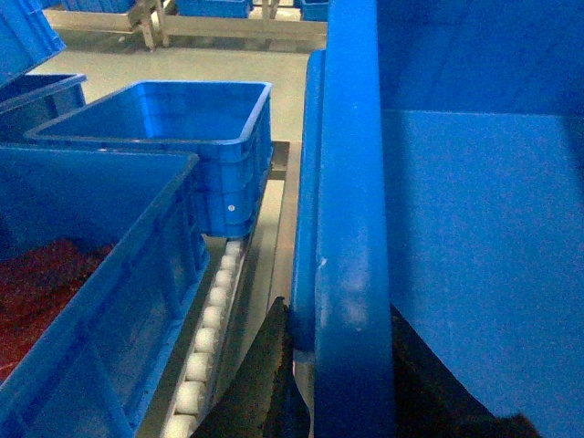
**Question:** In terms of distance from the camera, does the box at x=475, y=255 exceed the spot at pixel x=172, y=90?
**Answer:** No

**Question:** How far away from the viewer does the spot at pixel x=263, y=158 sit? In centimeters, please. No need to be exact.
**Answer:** 78 centimeters

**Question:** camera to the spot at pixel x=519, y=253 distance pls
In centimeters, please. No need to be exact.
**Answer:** 25 centimeters

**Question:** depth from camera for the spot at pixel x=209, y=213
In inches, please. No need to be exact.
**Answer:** 22 inches

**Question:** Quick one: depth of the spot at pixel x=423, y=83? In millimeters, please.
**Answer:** 288 millimeters

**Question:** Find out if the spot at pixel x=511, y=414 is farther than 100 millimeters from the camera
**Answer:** Yes

